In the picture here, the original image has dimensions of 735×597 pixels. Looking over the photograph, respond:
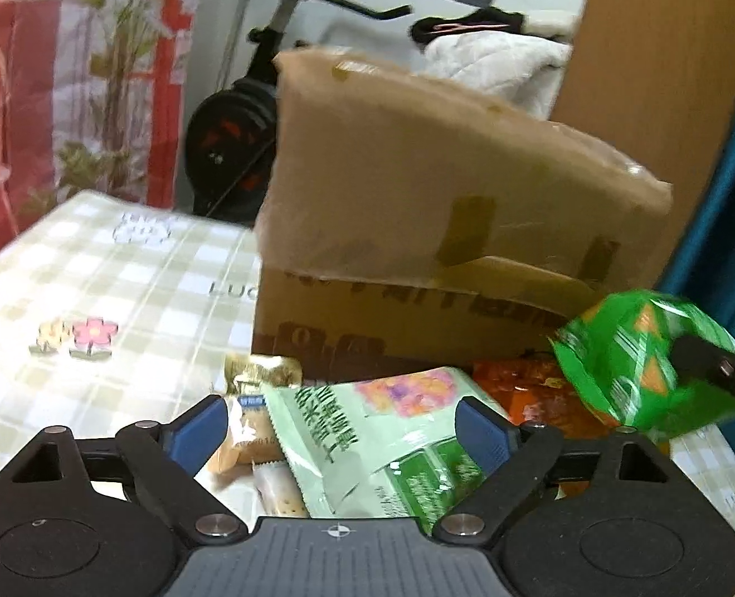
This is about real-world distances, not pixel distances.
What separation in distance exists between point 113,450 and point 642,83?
0.78 m

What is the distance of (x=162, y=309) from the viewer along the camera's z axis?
33.7cm

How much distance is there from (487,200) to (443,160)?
0.130 ft

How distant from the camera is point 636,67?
19.94 inches

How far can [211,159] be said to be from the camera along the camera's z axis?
1261 mm

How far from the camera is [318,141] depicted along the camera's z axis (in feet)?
0.73

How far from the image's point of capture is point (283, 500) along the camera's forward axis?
0.686 feet

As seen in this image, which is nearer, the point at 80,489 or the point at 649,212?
the point at 80,489

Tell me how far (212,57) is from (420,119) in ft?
4.74

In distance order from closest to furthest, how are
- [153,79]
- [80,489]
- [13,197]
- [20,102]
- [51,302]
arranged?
[80,489] < [51,302] < [20,102] < [13,197] < [153,79]

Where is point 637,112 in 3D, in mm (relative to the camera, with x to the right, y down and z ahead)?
(453, -306, 540)

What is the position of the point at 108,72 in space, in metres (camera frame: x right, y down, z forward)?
(-0.558, -0.503, 0.692)

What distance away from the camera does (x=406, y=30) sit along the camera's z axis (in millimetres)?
1117

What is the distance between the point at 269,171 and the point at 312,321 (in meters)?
1.03

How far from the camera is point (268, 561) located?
0.166ft

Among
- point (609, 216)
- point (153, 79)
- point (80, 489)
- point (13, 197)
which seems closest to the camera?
point (80, 489)

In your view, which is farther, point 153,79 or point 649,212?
point 153,79

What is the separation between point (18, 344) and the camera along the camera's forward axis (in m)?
0.25

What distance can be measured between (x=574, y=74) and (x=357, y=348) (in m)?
0.59

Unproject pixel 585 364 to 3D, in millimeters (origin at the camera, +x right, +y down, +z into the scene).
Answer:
(125, 37, 215)

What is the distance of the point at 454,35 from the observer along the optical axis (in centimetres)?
83.1

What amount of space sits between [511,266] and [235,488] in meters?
0.23

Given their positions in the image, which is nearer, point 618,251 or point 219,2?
point 618,251
